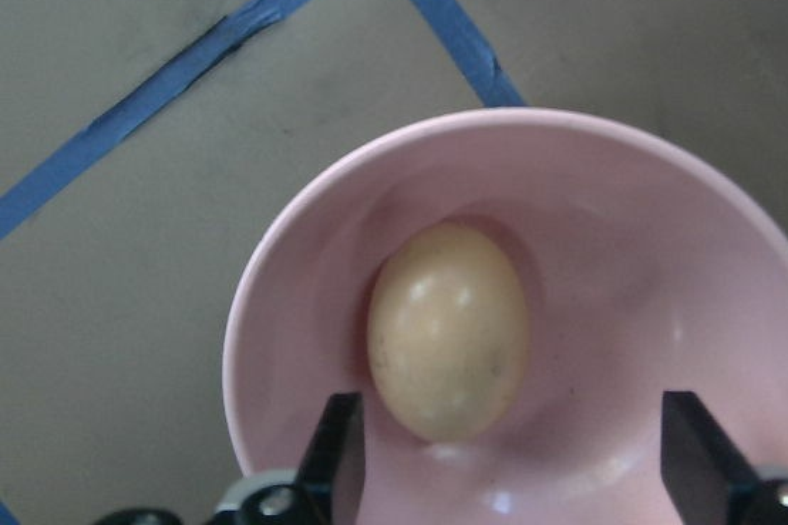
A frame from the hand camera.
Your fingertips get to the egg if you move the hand 1.5 cm left, 2.2 cm up and 0.8 cm forward.
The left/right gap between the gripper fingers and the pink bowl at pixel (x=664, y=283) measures 4.2 cm right.
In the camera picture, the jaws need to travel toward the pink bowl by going up.
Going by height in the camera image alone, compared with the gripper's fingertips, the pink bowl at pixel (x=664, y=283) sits higher.
